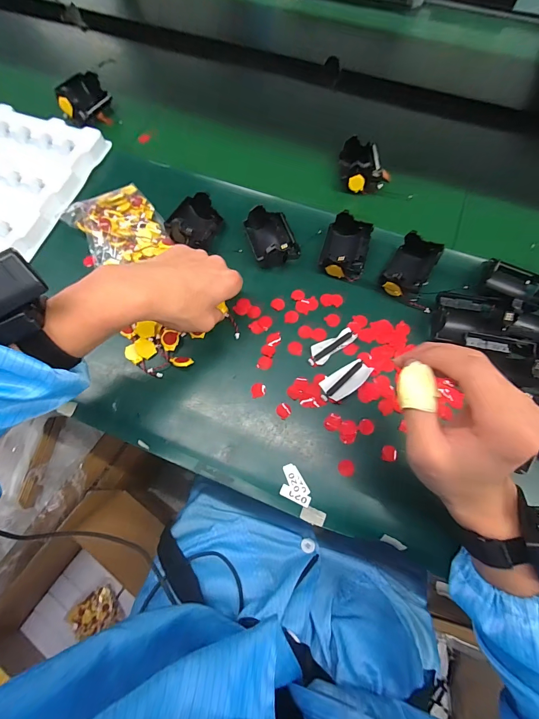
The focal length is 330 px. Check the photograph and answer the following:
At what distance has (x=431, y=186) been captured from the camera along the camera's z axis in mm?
480

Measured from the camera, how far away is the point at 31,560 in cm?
64.1

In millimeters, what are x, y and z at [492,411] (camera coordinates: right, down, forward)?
(128, 30, 191)

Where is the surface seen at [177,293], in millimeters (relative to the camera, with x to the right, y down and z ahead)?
(-80, -58, 288)

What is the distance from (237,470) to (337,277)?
25.6cm

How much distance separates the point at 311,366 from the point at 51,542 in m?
0.654

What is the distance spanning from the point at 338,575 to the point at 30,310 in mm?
476

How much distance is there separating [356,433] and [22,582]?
736 mm

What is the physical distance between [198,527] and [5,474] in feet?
1.678

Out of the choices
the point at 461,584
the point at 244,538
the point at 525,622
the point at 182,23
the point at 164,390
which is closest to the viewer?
the point at 525,622

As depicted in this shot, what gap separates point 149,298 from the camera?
0.272m

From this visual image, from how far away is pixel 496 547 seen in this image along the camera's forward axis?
0.235m

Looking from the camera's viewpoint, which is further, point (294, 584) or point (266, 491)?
point (294, 584)

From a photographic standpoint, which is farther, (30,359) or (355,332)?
(355,332)

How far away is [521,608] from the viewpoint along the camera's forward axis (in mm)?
233

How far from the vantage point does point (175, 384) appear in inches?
14.45

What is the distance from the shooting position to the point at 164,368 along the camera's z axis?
1.211ft

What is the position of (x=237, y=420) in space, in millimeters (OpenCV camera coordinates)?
(-34, 65, 354)

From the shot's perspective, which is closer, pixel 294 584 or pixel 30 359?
pixel 30 359

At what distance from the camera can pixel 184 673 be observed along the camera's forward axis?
217mm

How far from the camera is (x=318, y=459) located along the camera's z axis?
0.339m

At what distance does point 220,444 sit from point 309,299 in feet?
0.651

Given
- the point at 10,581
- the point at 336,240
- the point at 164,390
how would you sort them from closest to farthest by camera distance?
1. the point at 164,390
2. the point at 336,240
3. the point at 10,581
